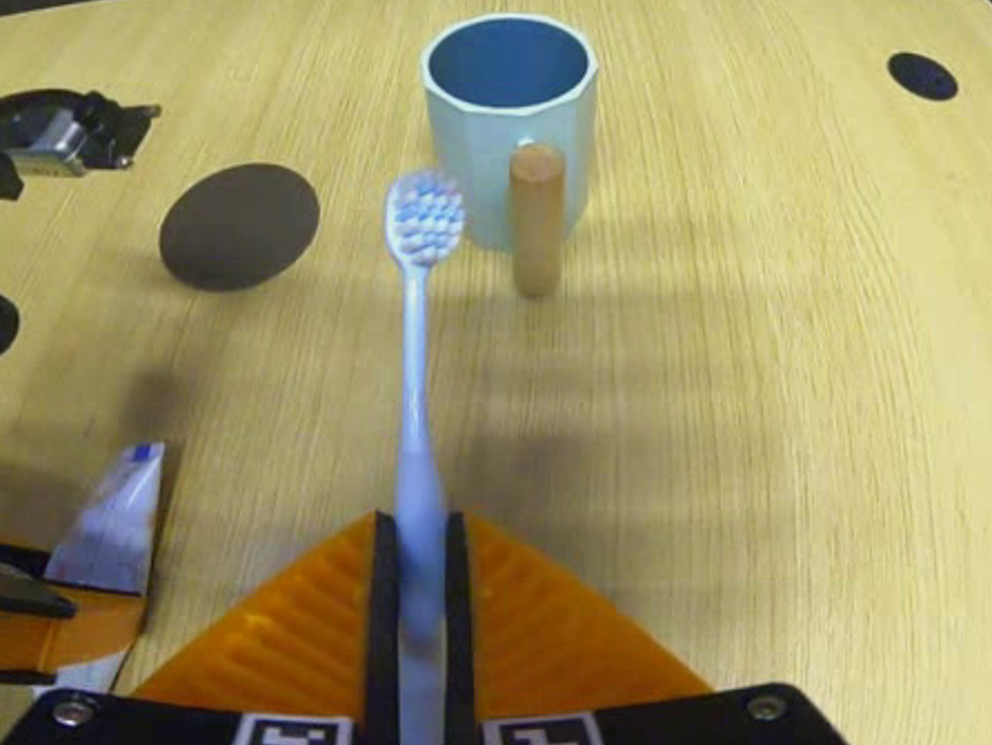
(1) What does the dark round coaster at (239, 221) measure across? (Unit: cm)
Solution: I'd estimate 9.1 centimetres.
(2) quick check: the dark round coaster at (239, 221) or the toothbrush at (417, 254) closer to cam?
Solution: It looks like the toothbrush is nearer.
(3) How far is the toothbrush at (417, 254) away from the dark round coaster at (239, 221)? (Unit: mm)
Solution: roughly 250 millimetres
